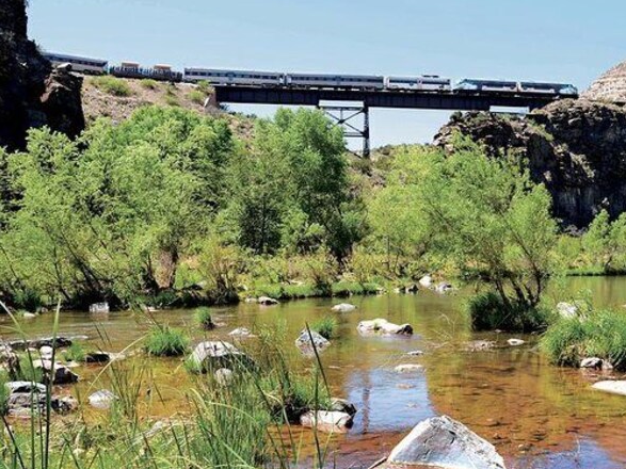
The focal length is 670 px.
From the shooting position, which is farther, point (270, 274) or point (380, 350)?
point (270, 274)

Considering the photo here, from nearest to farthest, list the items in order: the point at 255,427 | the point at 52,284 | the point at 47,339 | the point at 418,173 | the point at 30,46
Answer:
the point at 255,427 → the point at 47,339 → the point at 52,284 → the point at 418,173 → the point at 30,46

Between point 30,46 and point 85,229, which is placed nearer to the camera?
point 85,229

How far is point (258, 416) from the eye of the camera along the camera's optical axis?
5.75 meters

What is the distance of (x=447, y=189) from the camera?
721 inches

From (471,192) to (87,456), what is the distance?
45.7ft

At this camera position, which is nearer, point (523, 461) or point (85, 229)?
point (523, 461)

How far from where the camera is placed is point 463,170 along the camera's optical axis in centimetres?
1861

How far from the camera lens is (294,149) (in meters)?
46.6

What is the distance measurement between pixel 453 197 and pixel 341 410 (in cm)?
1022

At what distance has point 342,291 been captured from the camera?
31.5 metres

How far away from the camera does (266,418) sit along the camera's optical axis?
559 centimetres

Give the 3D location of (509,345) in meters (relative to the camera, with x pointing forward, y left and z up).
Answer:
(15.25, -4.59, -2.60)

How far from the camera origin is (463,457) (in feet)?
23.0

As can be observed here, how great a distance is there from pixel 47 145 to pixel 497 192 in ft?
58.2

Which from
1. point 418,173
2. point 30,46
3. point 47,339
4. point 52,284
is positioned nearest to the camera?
point 47,339

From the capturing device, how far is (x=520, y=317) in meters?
17.5

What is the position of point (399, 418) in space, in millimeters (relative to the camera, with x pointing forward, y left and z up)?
(9210, -1209, -2576)

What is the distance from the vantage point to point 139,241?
2487 centimetres

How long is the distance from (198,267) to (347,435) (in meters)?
21.6

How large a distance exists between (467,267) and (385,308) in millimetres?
6951

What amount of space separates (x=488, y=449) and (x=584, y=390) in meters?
4.34

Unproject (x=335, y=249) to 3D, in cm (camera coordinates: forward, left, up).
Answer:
(4395, -149, -102)
